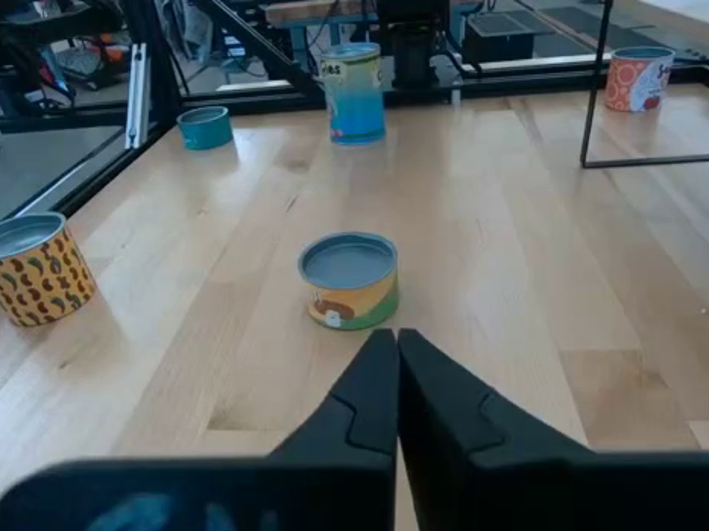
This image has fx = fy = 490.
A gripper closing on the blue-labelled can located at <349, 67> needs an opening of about 6.3 centimetres.
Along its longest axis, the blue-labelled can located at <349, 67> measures 10.8 centimetres.
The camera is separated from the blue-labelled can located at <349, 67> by 52.3 centimetres.
